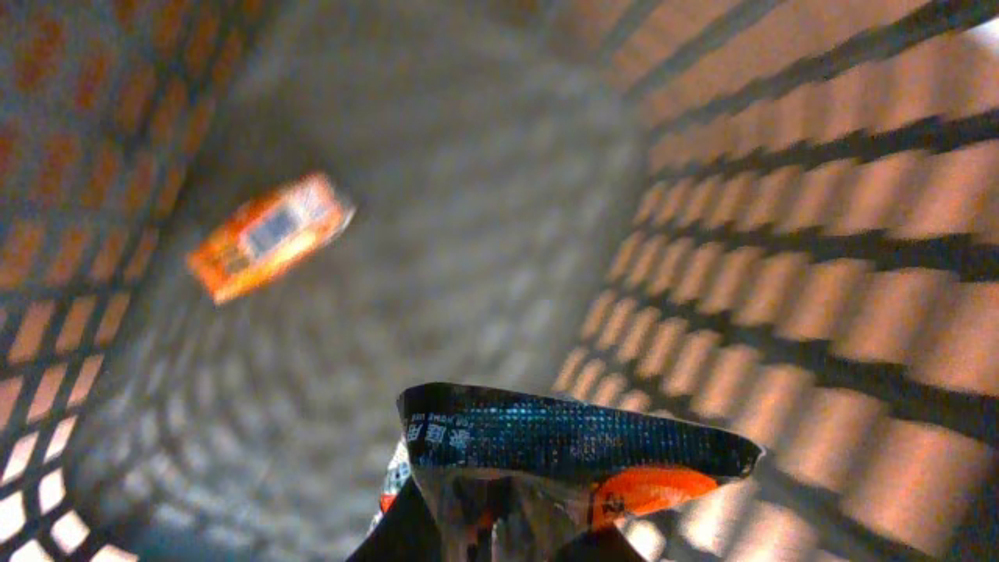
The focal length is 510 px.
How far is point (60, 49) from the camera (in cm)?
16.5
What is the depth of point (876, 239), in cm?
14.7
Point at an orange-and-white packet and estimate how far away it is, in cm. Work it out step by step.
Pixel: (283, 225)
Endpoints: (248, 202), (291, 266)
Size in pixels = √((291 - 248)² + (266 - 202)²) = 77 px
Real size ≈ 3.6 cm
Distance from the camera = focal length · real size / size in pixels = 510 · 3.6 / 77 = 23.8 cm
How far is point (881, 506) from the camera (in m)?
0.118
